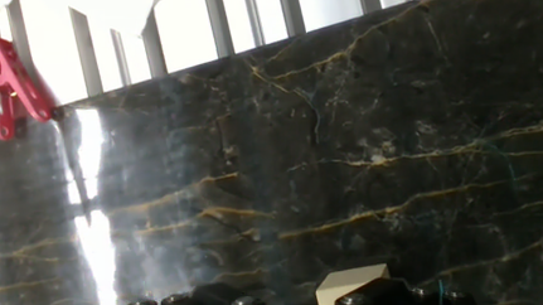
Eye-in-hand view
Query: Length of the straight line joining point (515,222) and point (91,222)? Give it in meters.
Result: That's roughly 0.224 metres.
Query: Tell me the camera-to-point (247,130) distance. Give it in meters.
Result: It's about 0.298 metres away.
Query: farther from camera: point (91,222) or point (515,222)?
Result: The more distant is point (91,222).
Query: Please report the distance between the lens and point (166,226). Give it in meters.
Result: About 0.314 metres.
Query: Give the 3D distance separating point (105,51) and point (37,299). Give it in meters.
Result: It comes to 0.147 metres.
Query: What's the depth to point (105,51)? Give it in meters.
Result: It's roughly 0.321 metres from the lens.
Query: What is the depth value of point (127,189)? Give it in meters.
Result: Maybe 0.320 metres.
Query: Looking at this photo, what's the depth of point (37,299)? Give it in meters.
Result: Point (37,299) sits about 0.341 metres away.
